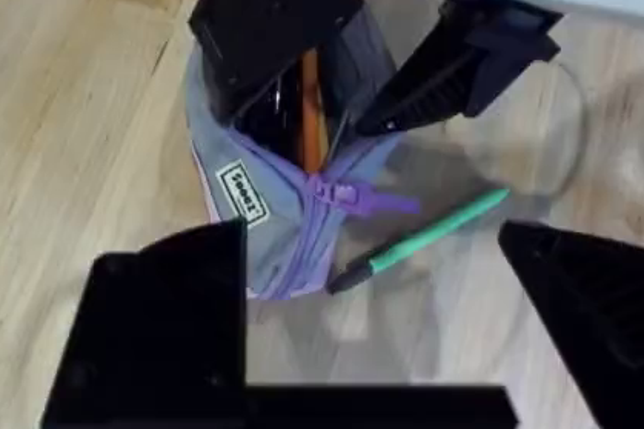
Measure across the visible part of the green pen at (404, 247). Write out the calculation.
True size ≈ 14.2 cm
Endpoints: (328, 287), (509, 194)
Size in pixels = √((509 - 328)² + (287 - 194)²) = 203 px
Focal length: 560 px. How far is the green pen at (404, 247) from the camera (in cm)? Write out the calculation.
Depth = focal length × true size / size in pixels = 560 × 14.2 / 203 = 39.2 cm
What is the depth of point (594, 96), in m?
0.416
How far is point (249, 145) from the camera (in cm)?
30.9
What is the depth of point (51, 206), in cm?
37.3
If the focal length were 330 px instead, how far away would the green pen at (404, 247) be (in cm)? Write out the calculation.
Depth = focal length × true size / size in pixels = 330 × 14.2 / 203 = 23.1 cm
